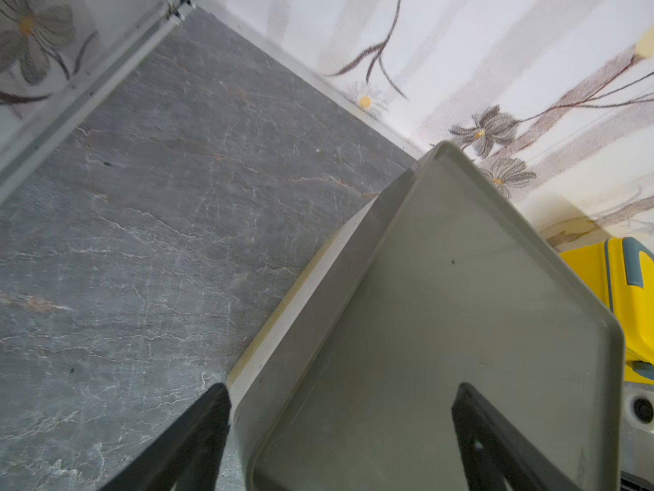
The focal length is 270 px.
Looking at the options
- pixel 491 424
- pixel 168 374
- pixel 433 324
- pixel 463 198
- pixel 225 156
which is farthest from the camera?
pixel 225 156

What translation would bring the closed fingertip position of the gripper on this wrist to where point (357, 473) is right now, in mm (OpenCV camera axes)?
(9, 44, 25)

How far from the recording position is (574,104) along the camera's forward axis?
367mm

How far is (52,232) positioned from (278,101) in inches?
11.39

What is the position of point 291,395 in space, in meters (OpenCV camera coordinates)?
(-0.015, 0.059, 0.117)

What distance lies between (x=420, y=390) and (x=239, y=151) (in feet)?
1.054

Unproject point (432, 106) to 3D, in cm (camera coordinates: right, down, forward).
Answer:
(17.3, -21.1, 43.7)

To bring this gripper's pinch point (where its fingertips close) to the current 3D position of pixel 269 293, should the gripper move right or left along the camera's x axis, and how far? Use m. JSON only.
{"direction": "left", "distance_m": 0.070}

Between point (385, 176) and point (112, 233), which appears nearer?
point (112, 233)

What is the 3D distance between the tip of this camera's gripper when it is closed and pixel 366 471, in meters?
0.054

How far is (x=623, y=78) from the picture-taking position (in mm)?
326

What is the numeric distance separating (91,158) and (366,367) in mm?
335

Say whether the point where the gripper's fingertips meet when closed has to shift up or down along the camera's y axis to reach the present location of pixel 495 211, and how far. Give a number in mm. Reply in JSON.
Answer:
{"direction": "up", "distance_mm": 71}

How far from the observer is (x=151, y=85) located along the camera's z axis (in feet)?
1.093

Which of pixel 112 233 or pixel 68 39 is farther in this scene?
pixel 68 39

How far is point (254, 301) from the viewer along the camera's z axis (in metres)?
0.312

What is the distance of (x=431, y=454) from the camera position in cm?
13.4

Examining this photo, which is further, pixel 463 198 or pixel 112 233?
pixel 112 233

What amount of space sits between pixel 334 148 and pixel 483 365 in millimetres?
337

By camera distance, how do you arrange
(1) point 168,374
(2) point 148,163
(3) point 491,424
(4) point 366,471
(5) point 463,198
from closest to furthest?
(3) point 491,424
(4) point 366,471
(5) point 463,198
(1) point 168,374
(2) point 148,163

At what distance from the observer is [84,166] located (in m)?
0.286

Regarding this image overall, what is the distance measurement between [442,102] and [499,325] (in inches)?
14.91

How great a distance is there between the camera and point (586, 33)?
305 millimetres

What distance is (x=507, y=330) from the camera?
0.162 metres

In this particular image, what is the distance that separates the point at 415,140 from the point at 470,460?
490mm

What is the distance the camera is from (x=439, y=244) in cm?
15.6

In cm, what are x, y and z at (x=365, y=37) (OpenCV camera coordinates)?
(5.6, -27.6, 38.2)
